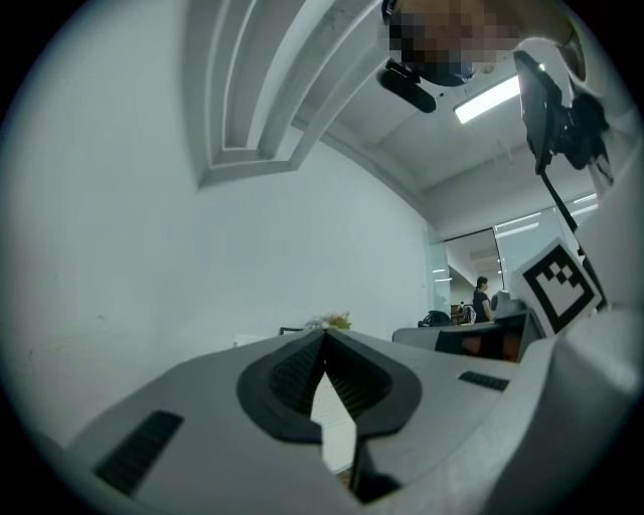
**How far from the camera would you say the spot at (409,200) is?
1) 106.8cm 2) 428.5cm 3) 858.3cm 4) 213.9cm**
4

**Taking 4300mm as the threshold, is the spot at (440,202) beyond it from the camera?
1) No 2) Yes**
1

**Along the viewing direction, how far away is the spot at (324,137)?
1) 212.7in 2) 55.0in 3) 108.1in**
2

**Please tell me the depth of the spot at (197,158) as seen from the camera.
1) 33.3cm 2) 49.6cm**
2

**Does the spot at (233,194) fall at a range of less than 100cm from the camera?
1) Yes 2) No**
1

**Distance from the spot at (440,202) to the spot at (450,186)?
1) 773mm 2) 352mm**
2

